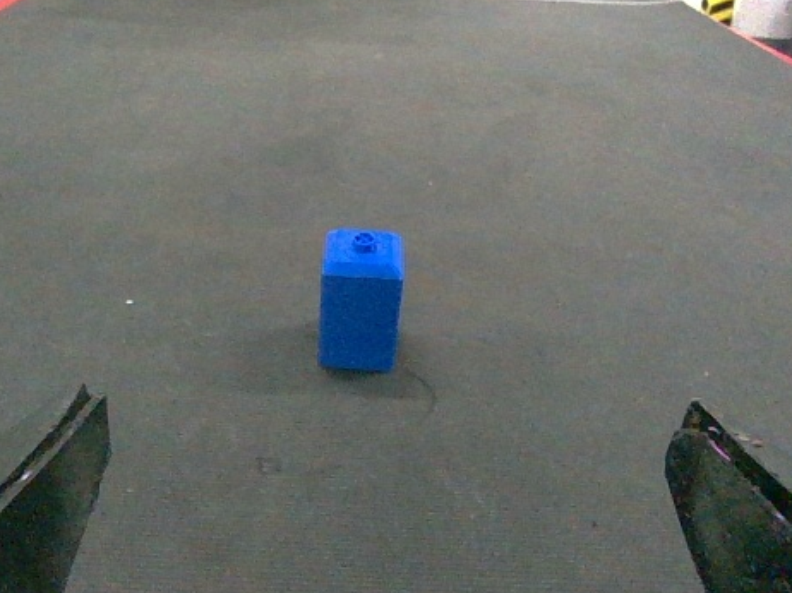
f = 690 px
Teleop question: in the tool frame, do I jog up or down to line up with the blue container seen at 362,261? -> Go down.
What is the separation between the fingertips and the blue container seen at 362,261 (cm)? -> It's 28.4 centimetres.
